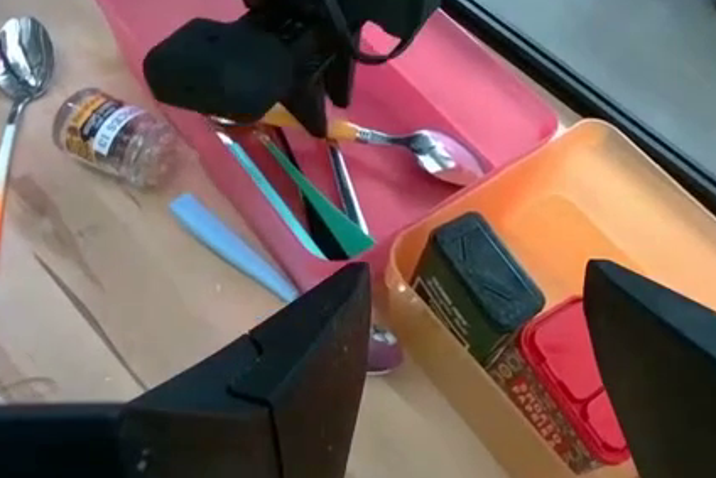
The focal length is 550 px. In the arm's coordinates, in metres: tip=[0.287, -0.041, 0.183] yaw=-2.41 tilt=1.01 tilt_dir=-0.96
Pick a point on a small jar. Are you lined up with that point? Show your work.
Small jar: at (112, 134)
Where the gripper would land if lowered vertically: (387, 476)
Gap right in the picture ≈ -0.164 m
Gap up in the picture ≈ 0.154 m
Picture right, in the arm's axes = (cos(yaw), sin(yaw)) = (cos(-2.41), sin(-2.41)) = (-0.744, -0.668)
Picture up, in the arm's axes = (-sin(yaw), cos(yaw)) = (0.668, -0.744)
Move = gap right × picture right + gap up × picture up = -0.164 × (-0.744, -0.668) + 0.154 × (0.668, -0.744) = (0.225, -0.005) m
Goal = tip + move = (0.287, -0.041) + (0.225, -0.005) = (0.512, -0.046) m
Length of the move = √(0.225² + (-0.005)²) = 0.225 m
Lined up (within 0.02 m)? 0.225 ≥ 0.02, so no
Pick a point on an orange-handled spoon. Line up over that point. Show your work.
Orange-handled spoon: at (22, 59)
Where the gripper would land if lowered vertically: (387, 476)
Gap right in the picture ≈ -0.242 m
Gap up in the picture ≈ 0.217 m
Picture right, in the arm's axes = (cos(yaw), sin(yaw)) = (cos(-2.41), sin(-2.41)) = (-0.744, -0.668)
Picture up, in the arm's axes = (-sin(yaw), cos(yaw)) = (0.668, -0.744)
Move = gap right × picture right + gap up × picture up = -0.242 × (-0.744, -0.668) + 0.217 × (0.668, -0.744) = (0.325, 0.000) m
Goal = tip + move = (0.287, -0.041) + (0.325, 0.000) = (0.612, -0.041) m
Length of the move = √(0.325² + 0.000²) = 0.325 m
Lined up before moving (within 0.02 m)? 0.325 ≥ 0.02, so no
